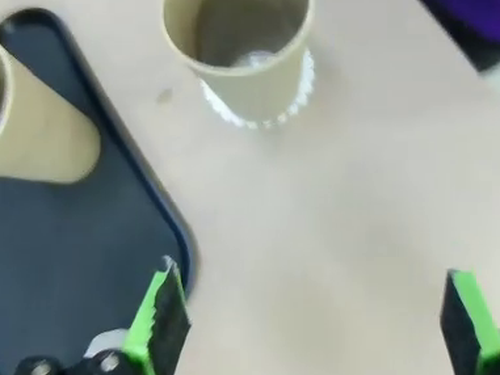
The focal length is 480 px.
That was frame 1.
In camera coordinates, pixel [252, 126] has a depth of 0.397 m.
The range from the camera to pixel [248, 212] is 0.390 m.
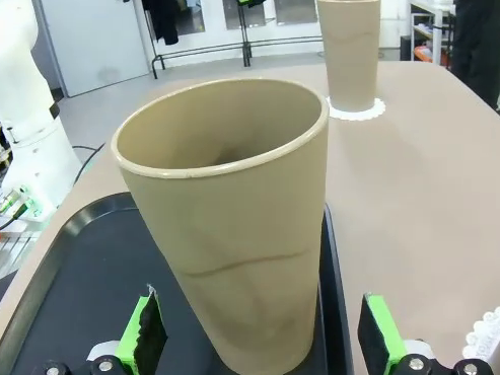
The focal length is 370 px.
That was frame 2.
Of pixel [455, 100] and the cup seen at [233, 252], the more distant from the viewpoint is pixel [455, 100].
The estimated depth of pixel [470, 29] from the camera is 1.595 m.
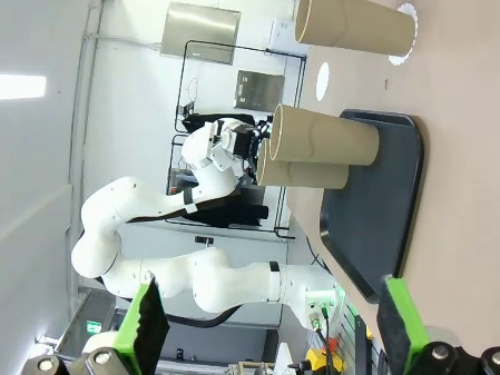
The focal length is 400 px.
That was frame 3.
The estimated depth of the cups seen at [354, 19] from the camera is 0.482 m.
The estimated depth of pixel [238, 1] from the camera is 4.108 m.
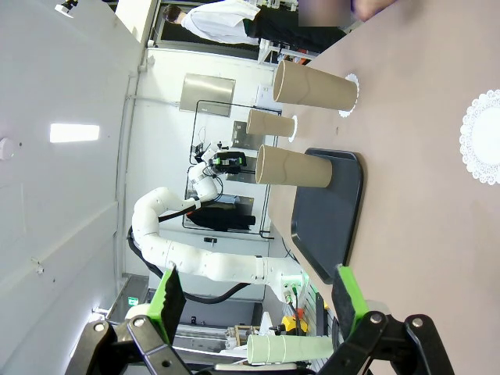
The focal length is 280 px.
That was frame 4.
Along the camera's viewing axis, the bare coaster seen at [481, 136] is 0.221 m out.
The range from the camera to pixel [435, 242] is 0.282 m.
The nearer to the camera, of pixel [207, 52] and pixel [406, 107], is pixel [406, 107].
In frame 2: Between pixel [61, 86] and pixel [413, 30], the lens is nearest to pixel [413, 30].
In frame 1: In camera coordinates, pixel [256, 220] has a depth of 0.388 m.
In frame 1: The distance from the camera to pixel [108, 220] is 0.399 m.
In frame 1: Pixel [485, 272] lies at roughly 0.360 m from the camera.
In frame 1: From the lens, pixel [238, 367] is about 0.378 m away.
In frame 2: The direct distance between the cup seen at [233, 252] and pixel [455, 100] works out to 0.518 m.
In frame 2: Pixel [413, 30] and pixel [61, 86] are 3.749 m apart.
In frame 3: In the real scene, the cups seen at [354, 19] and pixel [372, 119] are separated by 0.183 m, point to point.
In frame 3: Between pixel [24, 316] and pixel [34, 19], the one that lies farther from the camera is pixel [24, 316].
